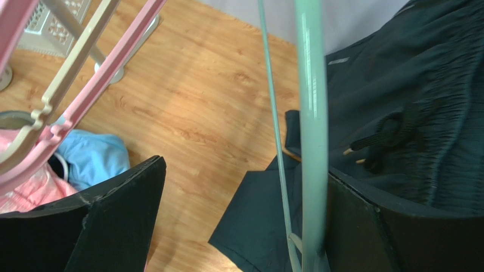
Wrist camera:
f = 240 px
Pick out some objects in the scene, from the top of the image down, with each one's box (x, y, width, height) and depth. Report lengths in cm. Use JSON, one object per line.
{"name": "white plastic basket", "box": [17, 0, 74, 57], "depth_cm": 51.3}
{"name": "pink cloth", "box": [0, 129, 77, 84], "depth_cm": 37.9}
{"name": "light blue cloth", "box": [57, 129, 73, 62], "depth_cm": 43.8}

